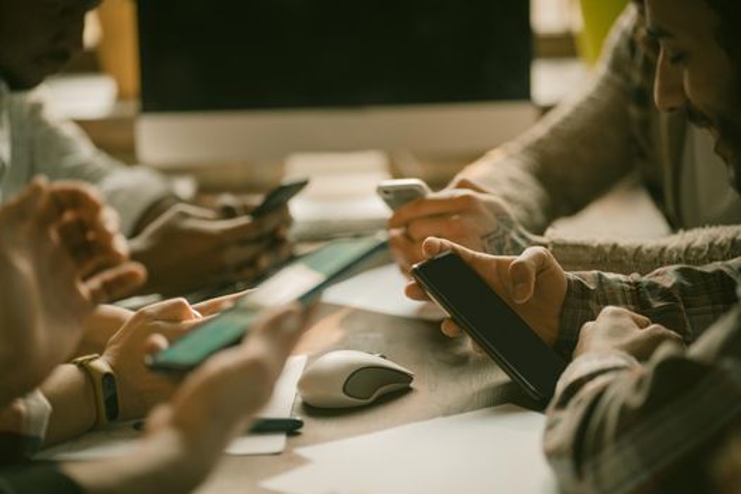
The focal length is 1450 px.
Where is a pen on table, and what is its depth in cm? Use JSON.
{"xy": [261, 424], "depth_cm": 125.2}
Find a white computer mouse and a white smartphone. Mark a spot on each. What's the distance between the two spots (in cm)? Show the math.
White computer mouse: pixel (350, 378), depth: about 130.4 cm
White smartphone: pixel (401, 191), depth: about 164.8 cm
Gap across the image: about 19.0 cm
Depth gap = 164.8 - 130.4 = 34.4 cm
Total distance = sqrt(gap across the image^2 + depth gap^2) = sqrt(19.0^2 + 34.4^2) = 39.3 cm
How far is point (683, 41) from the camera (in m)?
1.179
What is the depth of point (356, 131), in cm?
213.5
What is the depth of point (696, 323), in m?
1.367
